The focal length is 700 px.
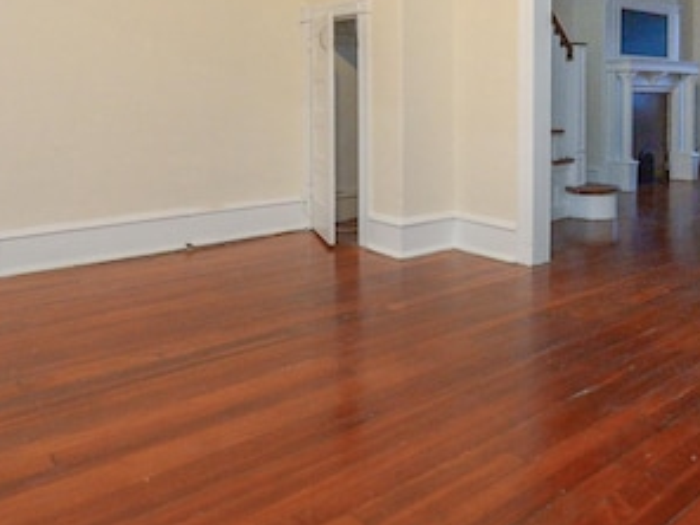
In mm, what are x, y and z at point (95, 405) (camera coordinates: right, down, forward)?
(-833, 457, 2373)

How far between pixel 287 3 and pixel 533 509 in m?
4.02

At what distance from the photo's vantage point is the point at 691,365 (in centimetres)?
260

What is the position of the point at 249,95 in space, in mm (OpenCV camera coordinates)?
(-698, -1169, 4757)

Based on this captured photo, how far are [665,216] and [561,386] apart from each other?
3.87 metres

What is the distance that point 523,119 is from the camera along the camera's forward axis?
13.1 ft

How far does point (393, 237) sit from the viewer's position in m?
4.40

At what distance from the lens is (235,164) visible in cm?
479

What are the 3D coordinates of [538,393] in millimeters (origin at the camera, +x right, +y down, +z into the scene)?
(626, 425, 2384)

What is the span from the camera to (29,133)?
12.9 feet

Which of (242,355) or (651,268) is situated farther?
(651,268)

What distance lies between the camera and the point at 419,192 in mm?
4395

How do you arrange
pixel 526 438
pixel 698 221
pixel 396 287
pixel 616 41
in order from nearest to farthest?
pixel 526 438, pixel 396 287, pixel 698 221, pixel 616 41

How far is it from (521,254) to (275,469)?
258 centimetres

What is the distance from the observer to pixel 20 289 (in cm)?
373

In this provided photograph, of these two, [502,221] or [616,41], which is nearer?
[502,221]

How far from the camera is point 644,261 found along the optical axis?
419 cm

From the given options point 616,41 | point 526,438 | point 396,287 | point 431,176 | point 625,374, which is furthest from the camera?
point 616,41

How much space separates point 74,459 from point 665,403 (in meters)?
1.80

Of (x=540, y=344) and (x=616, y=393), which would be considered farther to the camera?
(x=540, y=344)

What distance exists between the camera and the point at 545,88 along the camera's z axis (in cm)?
402

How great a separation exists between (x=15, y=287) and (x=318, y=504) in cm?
266

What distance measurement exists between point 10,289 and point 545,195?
9.93 ft
